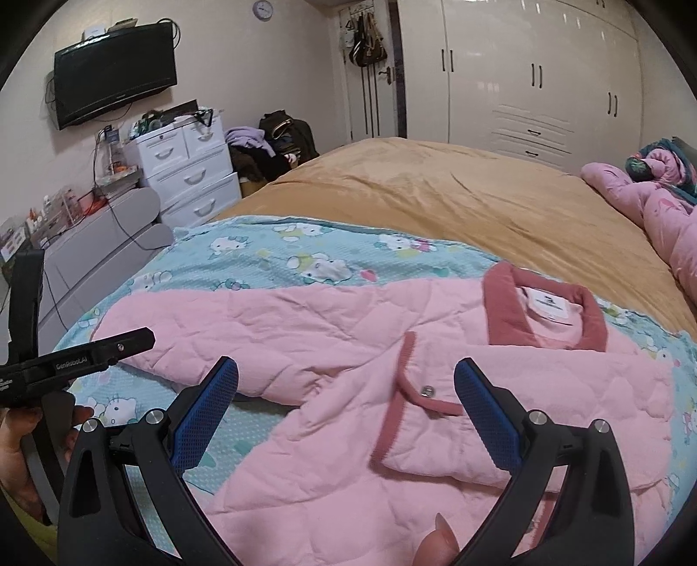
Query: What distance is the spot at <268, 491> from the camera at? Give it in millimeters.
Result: Somewhere near 176 millimeters.
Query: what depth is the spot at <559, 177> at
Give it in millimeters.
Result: That's 949 millimeters.
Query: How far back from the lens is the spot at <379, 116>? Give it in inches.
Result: 98.4 inches from the camera.
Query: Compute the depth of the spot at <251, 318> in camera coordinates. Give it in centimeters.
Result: Roughly 34.7 centimeters from the viewpoint.
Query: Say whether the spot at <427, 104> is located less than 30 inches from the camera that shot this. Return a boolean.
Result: false
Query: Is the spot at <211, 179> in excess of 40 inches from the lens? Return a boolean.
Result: true
